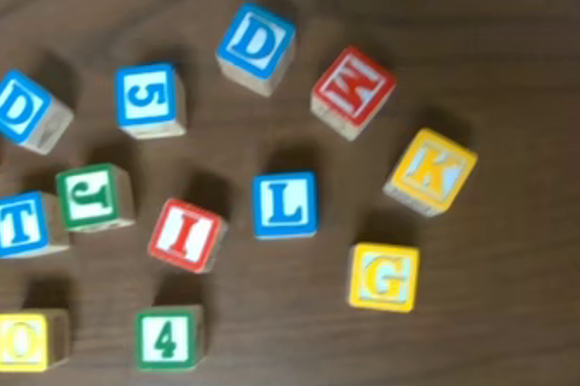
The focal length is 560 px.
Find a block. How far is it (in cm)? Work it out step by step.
Location: (434, 168)
Edges: (411, 207), (450, 139)
Apparent span = sqrt((450 - 411)**2 + (207 - 139)**2) = 78 px
Real span ~ 3.6 cm
Depth = focal length * real span / apparent span = 560 * 3.6 / 78 = 25.8 cm
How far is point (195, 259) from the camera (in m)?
0.28
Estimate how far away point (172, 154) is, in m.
0.31
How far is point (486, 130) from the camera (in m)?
0.29
